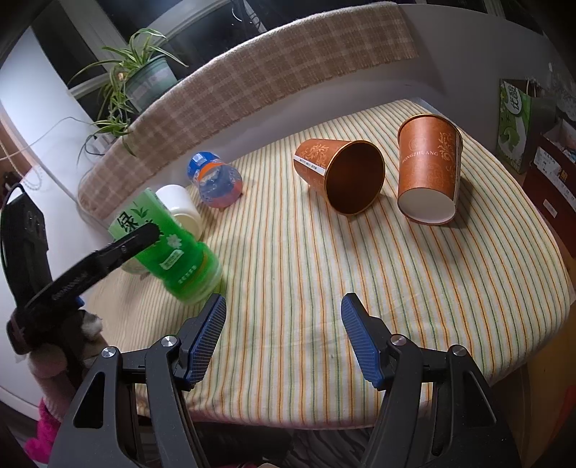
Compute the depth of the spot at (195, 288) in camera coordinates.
Its depth is about 19.1 centimetres.
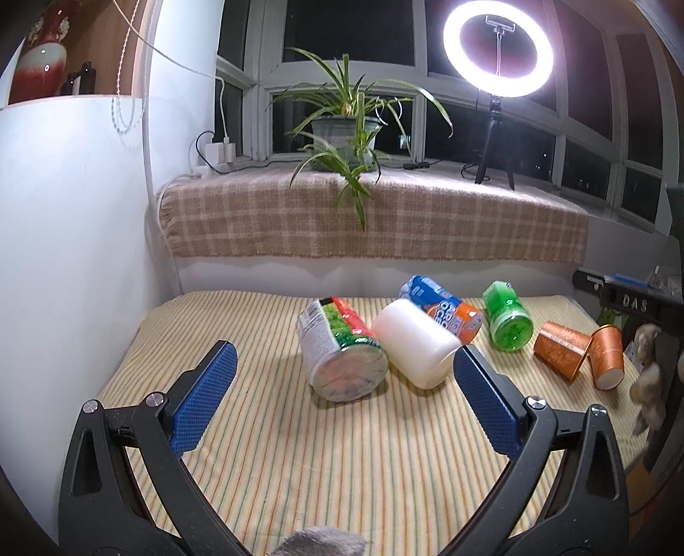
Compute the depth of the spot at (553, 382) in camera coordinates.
Its depth is about 24.6 centimetres.
